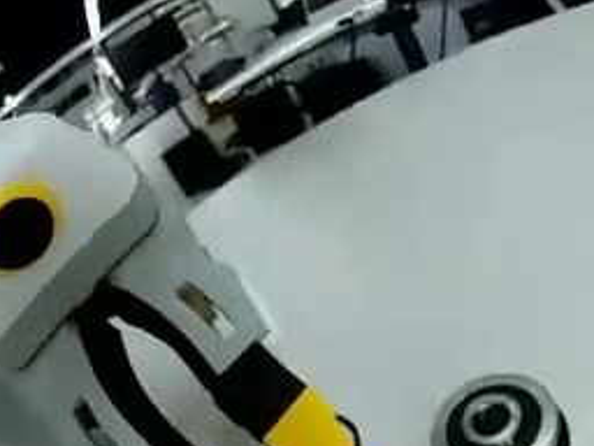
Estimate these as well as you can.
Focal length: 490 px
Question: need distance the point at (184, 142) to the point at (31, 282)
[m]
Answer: 3.692

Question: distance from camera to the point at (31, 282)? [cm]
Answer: 13.0

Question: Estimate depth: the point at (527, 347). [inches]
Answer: 6.8

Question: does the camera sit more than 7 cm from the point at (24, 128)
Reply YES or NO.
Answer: YES

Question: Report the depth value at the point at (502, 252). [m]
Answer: 0.233

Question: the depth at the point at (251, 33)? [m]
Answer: 4.571

